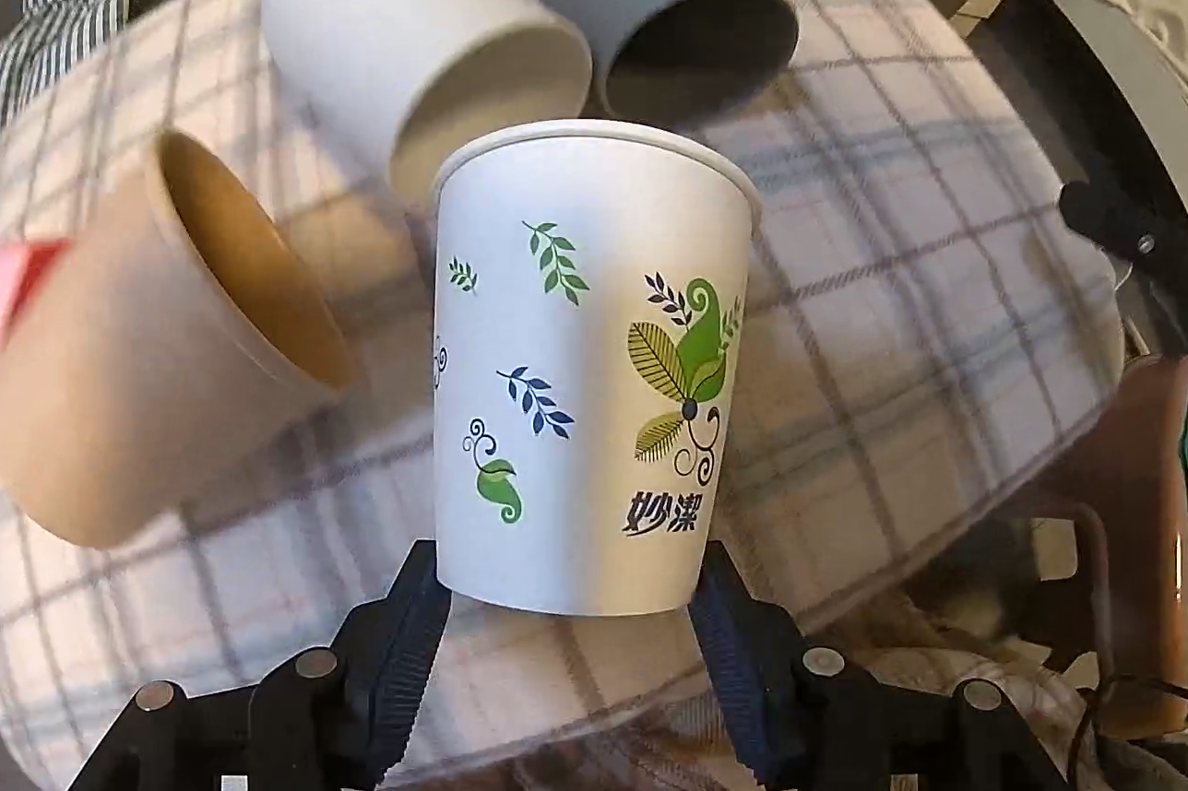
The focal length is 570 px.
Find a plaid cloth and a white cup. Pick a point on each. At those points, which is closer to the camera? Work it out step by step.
Plaid cloth: pixel (933, 339), depth: about 16.7 cm
White cup: pixel (589, 289), depth: about 8.8 cm
Comparison: 8.8 < 16.7
Answer: white cup
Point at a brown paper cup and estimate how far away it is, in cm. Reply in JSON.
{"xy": [180, 335], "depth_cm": 8.9}
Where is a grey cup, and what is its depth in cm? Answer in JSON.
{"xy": [682, 27], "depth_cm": 17.1}
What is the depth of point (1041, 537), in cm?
64.1
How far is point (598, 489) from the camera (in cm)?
9.0
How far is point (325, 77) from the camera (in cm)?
12.5
